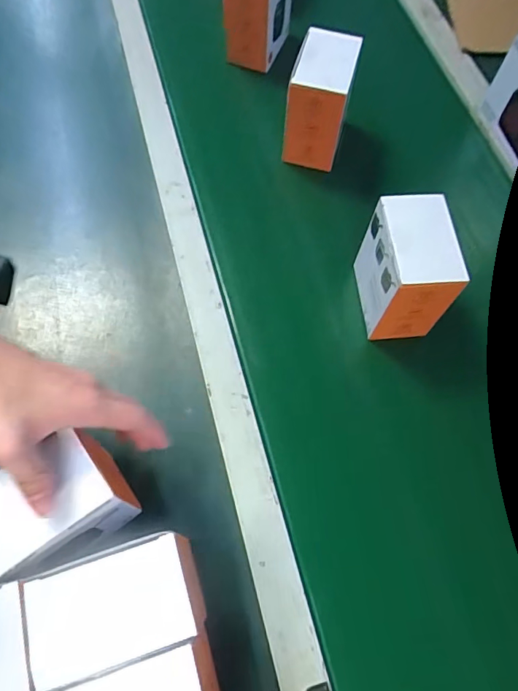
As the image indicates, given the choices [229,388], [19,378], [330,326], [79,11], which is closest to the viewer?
[19,378]

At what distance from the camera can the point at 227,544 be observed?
0.418 meters

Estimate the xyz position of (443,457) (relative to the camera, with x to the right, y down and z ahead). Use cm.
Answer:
(22.6, 13.7, 58.3)

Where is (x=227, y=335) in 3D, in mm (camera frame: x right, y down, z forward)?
(-34, -10, 505)

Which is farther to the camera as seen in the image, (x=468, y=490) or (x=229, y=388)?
(x=468, y=490)

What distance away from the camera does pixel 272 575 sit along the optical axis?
407 mm

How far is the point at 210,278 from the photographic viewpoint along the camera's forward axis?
528mm

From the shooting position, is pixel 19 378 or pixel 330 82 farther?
pixel 330 82

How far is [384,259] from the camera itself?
0.439 metres

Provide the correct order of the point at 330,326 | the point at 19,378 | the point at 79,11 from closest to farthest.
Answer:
the point at 19,378
the point at 330,326
the point at 79,11

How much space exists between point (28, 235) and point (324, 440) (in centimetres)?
42.0

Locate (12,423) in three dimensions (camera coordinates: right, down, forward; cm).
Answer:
(-14.5, 4.6, 28.2)

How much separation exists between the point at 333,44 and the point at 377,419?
1.392 ft

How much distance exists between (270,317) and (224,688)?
34.8 centimetres

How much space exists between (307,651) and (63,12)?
849 mm

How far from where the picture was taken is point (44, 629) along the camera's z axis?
29.4 centimetres

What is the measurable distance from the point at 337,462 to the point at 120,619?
1.130ft

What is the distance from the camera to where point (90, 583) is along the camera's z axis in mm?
307

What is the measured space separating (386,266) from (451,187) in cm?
35.7

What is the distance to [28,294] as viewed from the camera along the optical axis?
503mm

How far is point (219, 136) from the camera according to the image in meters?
0.765

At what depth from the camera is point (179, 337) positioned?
1.615 feet
